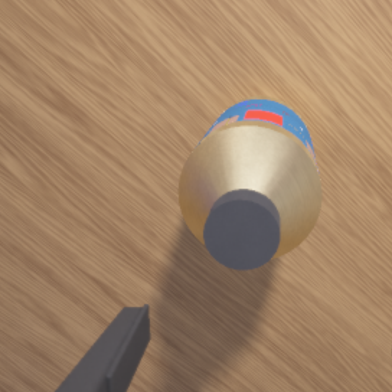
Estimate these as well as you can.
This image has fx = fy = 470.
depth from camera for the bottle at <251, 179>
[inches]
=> Its depth is about 7.6 in.
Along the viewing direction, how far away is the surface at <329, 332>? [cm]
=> I'd say 35.3 cm.
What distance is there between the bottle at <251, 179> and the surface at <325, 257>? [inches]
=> It comes to 6.5 in.
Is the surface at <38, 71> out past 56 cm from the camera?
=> no
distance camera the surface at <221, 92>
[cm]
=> That's 30.7 cm.
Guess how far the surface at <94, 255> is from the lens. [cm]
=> It's 36.5 cm away.
